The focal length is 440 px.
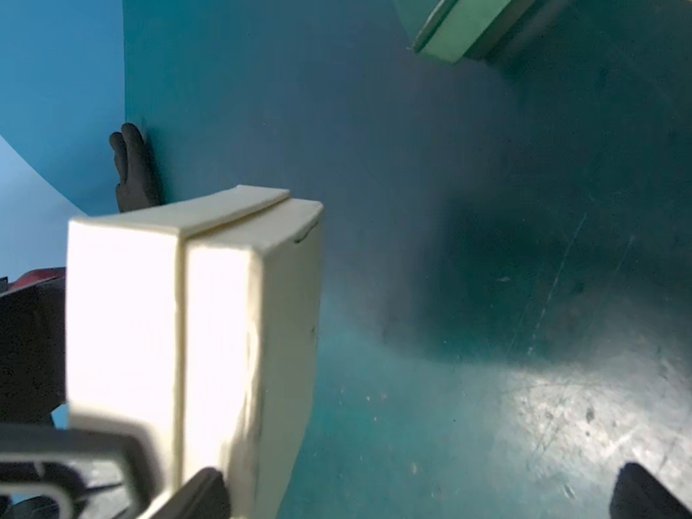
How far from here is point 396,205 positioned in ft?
0.609

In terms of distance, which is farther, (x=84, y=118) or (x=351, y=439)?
(x=84, y=118)

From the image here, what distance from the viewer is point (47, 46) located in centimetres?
55.5

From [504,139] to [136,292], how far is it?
114 mm

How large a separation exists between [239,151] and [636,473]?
0.924 feet

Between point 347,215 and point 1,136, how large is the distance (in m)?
0.526

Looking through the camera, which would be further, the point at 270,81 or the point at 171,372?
the point at 270,81

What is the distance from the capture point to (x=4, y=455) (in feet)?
0.306

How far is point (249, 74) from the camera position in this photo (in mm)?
291

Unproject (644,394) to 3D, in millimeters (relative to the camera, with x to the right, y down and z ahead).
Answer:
(81, 34, 109)

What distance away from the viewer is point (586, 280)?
0.121 metres

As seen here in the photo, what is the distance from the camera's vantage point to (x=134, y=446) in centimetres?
9.4

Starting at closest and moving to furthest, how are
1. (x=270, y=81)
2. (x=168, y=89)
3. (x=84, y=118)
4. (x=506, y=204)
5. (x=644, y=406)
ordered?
(x=644, y=406)
(x=506, y=204)
(x=270, y=81)
(x=168, y=89)
(x=84, y=118)

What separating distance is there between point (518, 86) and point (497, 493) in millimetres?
130

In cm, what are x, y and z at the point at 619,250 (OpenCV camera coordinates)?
(7.6, -0.2, 11.3)

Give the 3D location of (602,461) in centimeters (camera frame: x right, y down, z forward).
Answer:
(7.4, 5.5, 11.9)

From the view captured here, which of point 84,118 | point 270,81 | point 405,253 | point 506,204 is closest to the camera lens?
point 506,204

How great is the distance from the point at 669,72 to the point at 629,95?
1.0 centimetres

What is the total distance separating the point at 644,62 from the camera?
105mm

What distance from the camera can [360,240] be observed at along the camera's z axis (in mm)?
207

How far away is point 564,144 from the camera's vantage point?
124 millimetres

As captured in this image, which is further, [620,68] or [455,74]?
[455,74]
